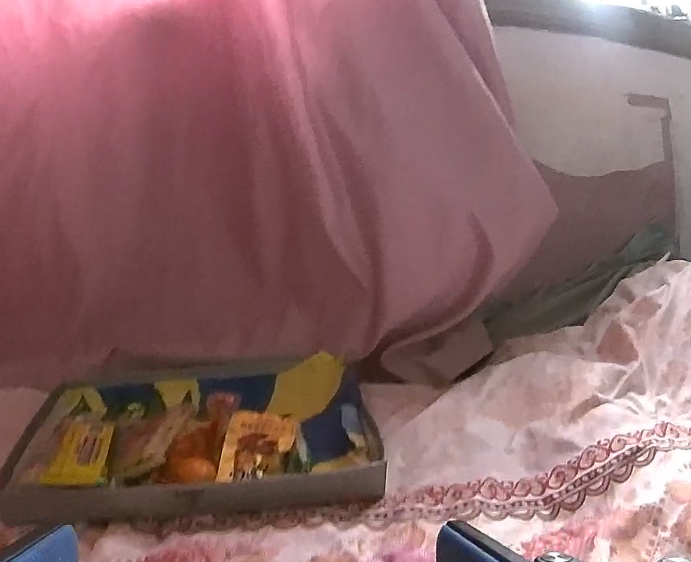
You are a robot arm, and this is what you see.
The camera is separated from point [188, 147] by 78.1cm.
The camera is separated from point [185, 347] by 73.3cm.
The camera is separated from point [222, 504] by 42.6cm.
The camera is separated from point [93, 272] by 79.0cm.
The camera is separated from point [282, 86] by 65.6cm.
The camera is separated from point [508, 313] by 82.0cm.
